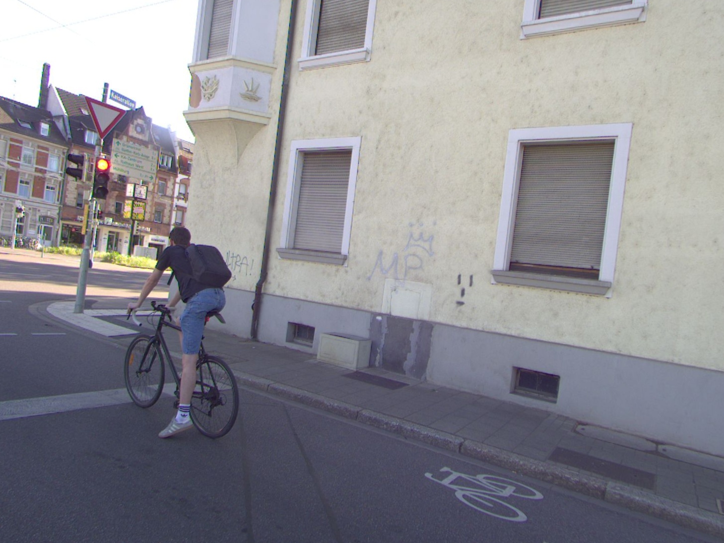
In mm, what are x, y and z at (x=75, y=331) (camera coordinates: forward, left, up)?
(8598, 4943, -1006)

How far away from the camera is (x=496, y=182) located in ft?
22.5

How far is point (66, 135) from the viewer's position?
183ft

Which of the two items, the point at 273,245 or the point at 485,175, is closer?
the point at 485,175

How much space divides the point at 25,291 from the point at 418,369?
11.4 meters

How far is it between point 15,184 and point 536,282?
2359 inches

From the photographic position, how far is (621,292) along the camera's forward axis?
19.4ft

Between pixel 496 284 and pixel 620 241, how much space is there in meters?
1.63

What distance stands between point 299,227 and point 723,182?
20.7ft

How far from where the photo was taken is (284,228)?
8957 mm

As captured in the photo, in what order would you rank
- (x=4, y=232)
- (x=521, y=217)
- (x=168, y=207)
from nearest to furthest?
(x=521, y=217)
(x=4, y=232)
(x=168, y=207)

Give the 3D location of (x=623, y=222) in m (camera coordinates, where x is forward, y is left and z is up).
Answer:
(5.96, -3.22, 0.59)

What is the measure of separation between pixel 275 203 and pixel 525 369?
5.18 metres

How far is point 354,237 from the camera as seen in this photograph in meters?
8.12

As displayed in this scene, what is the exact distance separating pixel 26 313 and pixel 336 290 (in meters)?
6.38

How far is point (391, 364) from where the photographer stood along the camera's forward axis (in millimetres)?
7466

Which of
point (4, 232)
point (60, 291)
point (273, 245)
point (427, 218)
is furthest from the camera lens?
point (4, 232)

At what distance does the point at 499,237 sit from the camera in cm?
679

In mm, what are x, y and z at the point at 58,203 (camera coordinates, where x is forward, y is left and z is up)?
(55406, 33560, 7236)

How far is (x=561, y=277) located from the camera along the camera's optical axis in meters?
6.45

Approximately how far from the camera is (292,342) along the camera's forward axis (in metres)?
8.78

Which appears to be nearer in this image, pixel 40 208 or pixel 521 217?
pixel 521 217
